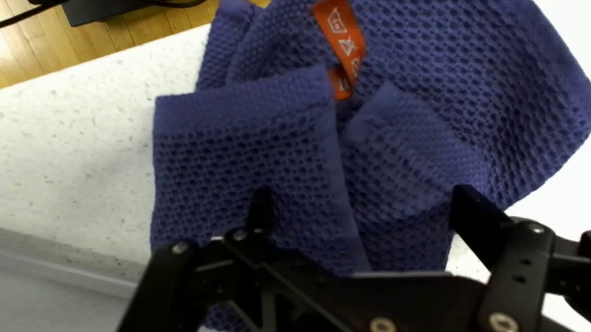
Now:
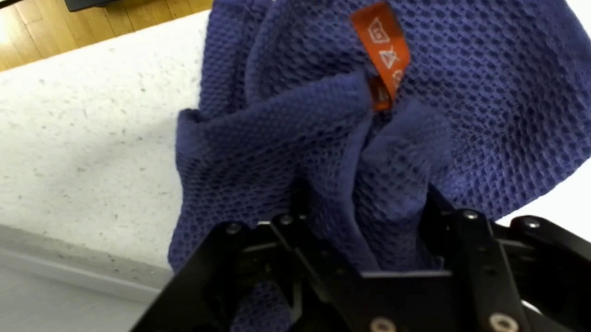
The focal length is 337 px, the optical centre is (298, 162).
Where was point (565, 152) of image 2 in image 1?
[551, 149]
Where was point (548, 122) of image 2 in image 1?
[533, 122]
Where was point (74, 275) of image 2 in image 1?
[83, 277]
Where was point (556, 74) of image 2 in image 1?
[537, 76]
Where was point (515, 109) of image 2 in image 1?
[502, 111]
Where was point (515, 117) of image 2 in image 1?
[503, 118]
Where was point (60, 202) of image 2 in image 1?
[69, 207]
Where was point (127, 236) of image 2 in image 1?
[133, 240]
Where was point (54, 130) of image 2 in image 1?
[64, 138]
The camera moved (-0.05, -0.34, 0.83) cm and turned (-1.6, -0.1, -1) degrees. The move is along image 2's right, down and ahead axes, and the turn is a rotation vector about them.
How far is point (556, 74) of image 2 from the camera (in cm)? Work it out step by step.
Same point in image 1: (537, 76)
Lens distortion: small
Without the rotation = (537, 76) rotated by (1.6, 0.1, 1) degrees = (541, 70)
Parallax in x = 541 − 556 = -15 px
Pixels from centre = 541 − 298 = 243 px
Depth = (focal length × move right − pixels from centre × move ahead) ÷ parallax = (337 × (-0.05) − 243 × 0.83) ÷ (-15) = (-16.85 − 201.69) ÷ (-15) = -218.54 ÷ (-15) = 14.6 cm
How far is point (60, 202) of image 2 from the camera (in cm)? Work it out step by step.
Same point in image 1: (69, 207)
Lens distortion: small
Without the rotation = (69, 207) rotated by (1.6, 0.1, 1) degrees = (70, 193)
Parallax in x = 70 − 60 = 10 px
Pixels from centre = 70 − 298 = -228 px
Depth = (focal length × move right − pixels from centre × move ahead) ÷ parallax = (337 × (-0.05) − (-228) × 0.83) ÷ 10 = (-16.85 − (-189.24)) ÷ 10 = 172.39 ÷ 10 = 17.2 cm
